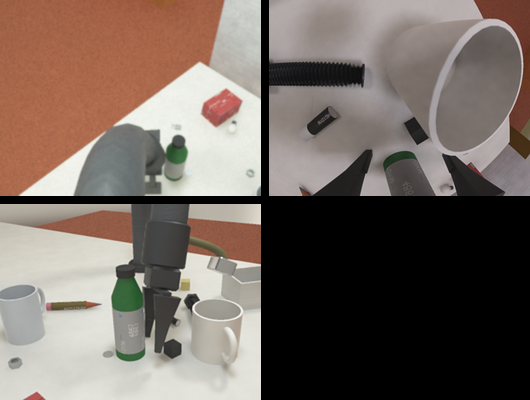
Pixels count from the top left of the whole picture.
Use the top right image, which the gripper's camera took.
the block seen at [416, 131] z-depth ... 5.2 inches
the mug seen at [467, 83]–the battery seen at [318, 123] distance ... 5.9 inches
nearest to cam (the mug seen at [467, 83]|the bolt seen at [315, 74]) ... the bolt
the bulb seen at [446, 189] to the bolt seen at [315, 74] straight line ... 14.2 inches
